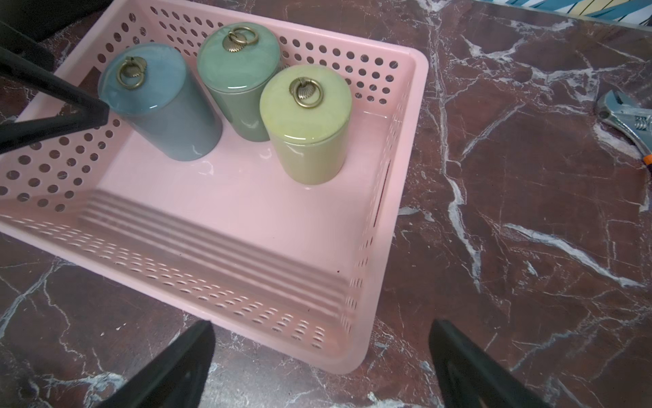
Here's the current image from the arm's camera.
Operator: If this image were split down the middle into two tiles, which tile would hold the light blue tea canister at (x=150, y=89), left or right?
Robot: left
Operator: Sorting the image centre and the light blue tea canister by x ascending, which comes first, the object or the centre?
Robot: the object
